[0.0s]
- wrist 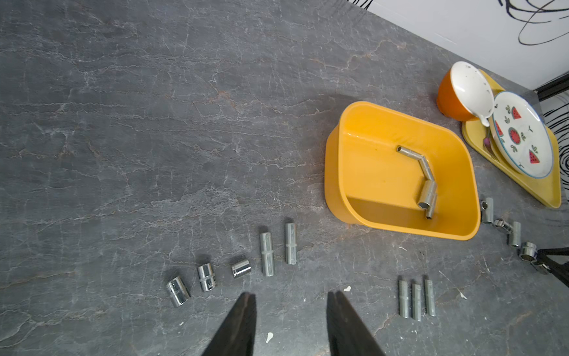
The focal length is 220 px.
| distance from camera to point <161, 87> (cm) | 29 |
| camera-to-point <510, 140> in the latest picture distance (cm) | 49 |
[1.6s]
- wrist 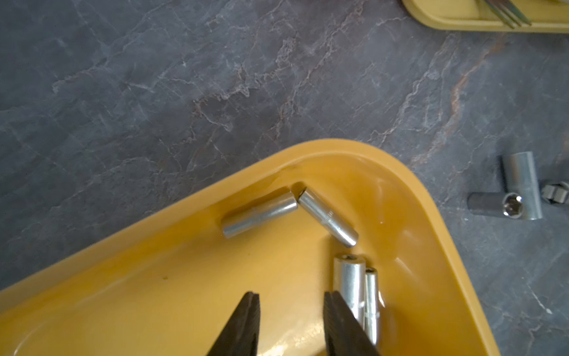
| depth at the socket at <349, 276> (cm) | 13 |
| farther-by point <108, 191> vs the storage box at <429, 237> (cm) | 4 |
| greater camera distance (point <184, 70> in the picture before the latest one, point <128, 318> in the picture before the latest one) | point <184, 70> in the picture before the latest one |
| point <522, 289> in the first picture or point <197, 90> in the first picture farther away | point <522, 289> in the first picture |
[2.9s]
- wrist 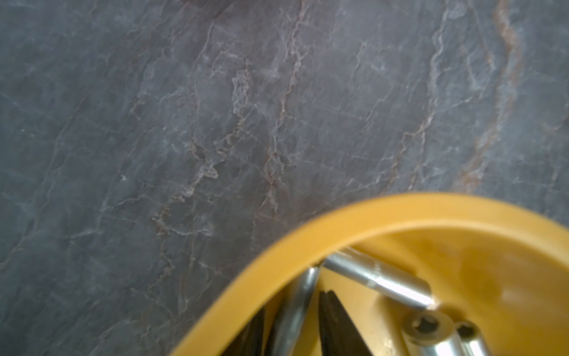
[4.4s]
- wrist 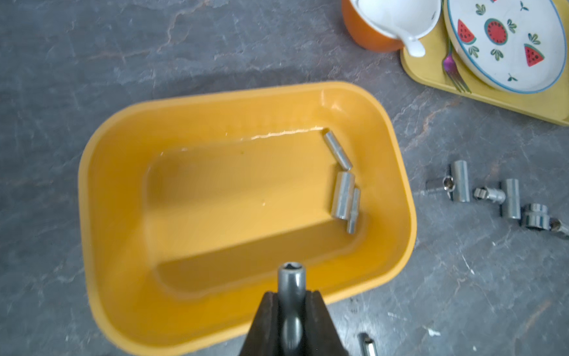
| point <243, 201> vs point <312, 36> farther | point <312, 36> |
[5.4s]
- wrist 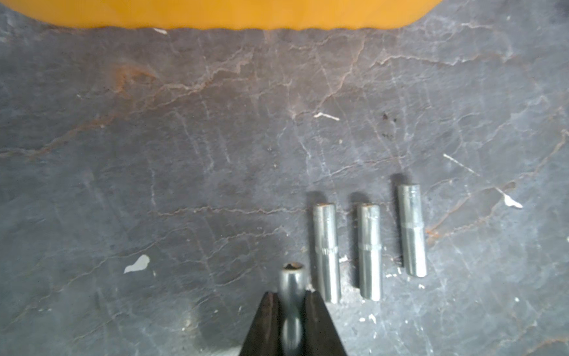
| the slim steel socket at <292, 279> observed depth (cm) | 8 |
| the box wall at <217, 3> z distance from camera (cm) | 9 |
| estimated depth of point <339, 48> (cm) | 12 |
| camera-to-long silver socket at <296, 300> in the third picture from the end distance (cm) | 9 |
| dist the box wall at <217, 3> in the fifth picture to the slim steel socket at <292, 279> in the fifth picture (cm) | 11 |
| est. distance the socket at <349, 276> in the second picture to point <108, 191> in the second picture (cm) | 15 |
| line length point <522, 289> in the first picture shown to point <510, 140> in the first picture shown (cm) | 30 |
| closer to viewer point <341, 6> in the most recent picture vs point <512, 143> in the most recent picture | point <341, 6> in the most recent picture |
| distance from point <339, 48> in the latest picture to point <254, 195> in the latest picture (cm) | 9 |
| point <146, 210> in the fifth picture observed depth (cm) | 11 |
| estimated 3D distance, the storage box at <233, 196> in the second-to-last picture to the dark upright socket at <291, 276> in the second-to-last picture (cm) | 15 |
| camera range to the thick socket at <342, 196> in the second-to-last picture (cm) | 23 |
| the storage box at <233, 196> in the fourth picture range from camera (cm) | 22 |
